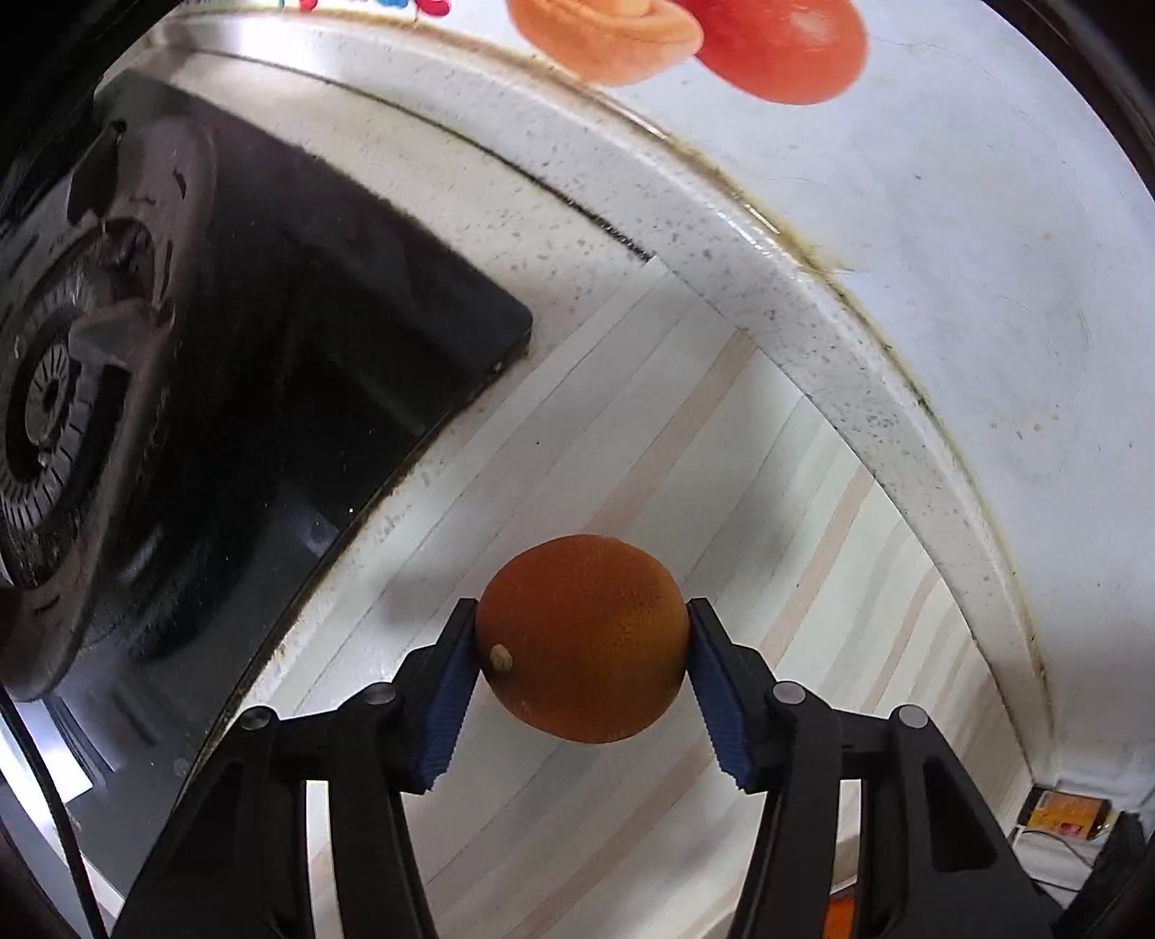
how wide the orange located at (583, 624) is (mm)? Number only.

52

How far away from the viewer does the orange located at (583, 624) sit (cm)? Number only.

9.6

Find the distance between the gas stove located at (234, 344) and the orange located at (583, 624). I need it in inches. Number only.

6.2

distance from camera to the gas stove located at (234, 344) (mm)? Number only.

122

